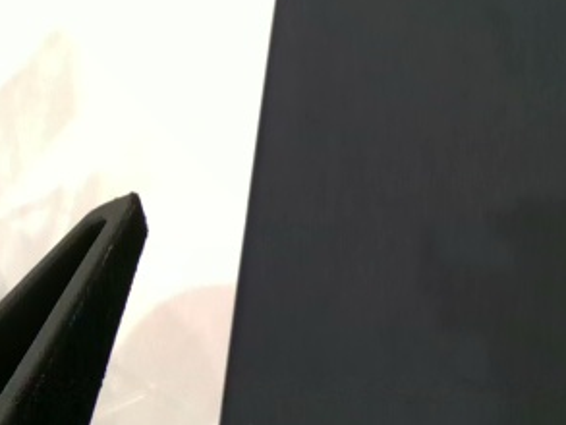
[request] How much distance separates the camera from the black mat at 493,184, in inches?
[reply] 19.1in.
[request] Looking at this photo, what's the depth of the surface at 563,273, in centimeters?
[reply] 43.4cm.
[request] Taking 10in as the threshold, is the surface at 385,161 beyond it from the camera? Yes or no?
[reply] Yes.
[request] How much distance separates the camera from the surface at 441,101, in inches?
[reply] 21.1in.
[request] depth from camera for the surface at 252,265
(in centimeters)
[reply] 53.9cm.
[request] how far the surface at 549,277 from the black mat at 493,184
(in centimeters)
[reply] 8.8cm.
